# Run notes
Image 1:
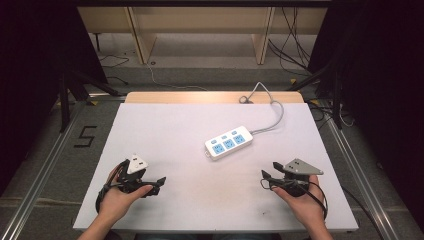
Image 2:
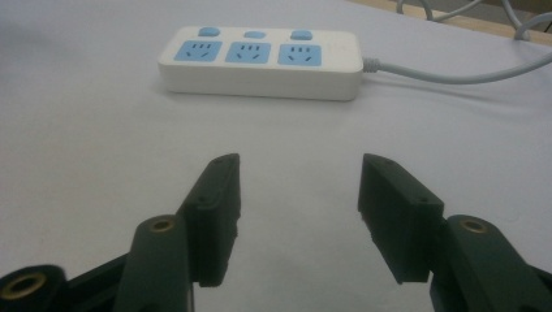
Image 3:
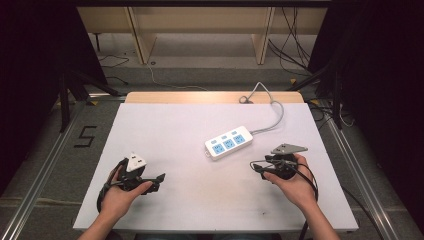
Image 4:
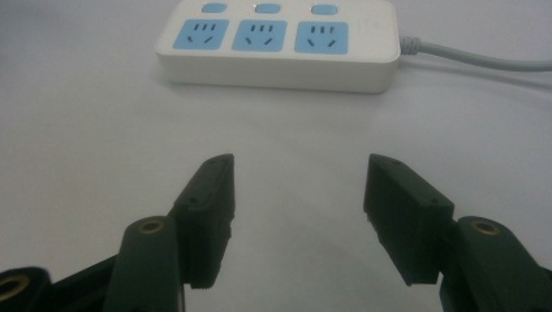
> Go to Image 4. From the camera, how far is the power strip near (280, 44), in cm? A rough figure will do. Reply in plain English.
Roughly 19 cm from the viewpoint.
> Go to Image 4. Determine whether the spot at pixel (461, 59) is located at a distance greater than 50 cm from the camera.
no
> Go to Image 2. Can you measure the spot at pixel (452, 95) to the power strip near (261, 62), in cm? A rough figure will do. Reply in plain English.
Around 17 cm.
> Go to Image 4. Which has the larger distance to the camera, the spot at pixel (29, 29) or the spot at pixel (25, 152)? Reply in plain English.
Farther: the spot at pixel (29, 29)
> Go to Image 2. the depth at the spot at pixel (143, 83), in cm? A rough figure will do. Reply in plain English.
It's about 26 cm away.
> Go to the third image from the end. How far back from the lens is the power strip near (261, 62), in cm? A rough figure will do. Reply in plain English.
It's 22 cm away.
